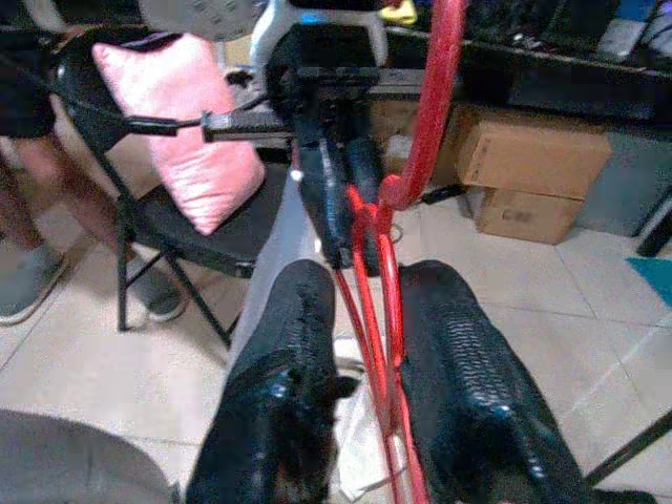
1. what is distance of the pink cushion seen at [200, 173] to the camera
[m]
Around 0.880 m
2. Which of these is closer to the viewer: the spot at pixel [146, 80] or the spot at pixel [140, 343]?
The spot at pixel [146, 80]
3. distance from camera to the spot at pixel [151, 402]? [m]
Around 0.966 m
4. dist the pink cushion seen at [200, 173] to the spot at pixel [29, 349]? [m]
Around 0.646 m
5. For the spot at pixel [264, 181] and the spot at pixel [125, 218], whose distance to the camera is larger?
The spot at pixel [264, 181]
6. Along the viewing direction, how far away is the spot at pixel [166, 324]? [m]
Around 1.123 m
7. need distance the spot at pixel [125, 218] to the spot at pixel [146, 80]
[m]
Around 0.282 m
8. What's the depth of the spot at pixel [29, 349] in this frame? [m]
Around 1.052 m
